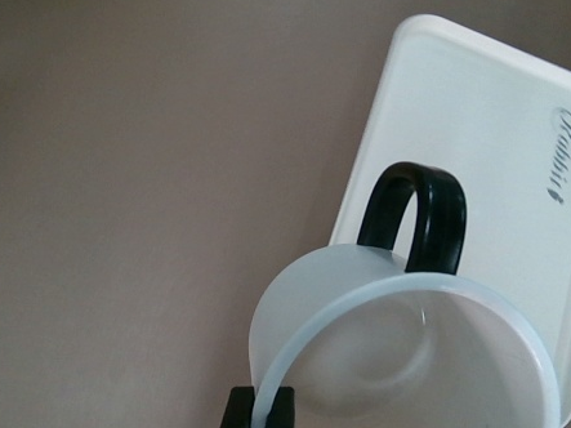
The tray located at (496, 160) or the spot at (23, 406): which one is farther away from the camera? tray located at (496, 160)
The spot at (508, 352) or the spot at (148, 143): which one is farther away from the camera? spot at (148, 143)
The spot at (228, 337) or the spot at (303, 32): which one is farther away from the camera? spot at (303, 32)
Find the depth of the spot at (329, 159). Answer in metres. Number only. 0.398
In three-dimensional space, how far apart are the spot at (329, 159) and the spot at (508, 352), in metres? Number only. 0.252
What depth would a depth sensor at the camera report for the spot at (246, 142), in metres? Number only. 0.393
